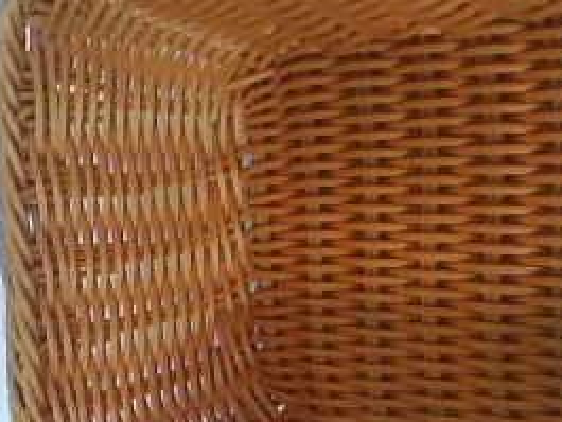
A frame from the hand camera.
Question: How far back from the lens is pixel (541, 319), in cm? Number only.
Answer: 27.9

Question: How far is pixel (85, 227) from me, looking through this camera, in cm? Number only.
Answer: 32.8

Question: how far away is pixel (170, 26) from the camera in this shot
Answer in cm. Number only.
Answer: 32.3

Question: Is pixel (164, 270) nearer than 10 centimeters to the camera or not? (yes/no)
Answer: no

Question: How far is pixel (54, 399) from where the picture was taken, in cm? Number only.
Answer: 31.9

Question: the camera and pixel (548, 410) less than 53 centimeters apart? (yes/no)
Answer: yes

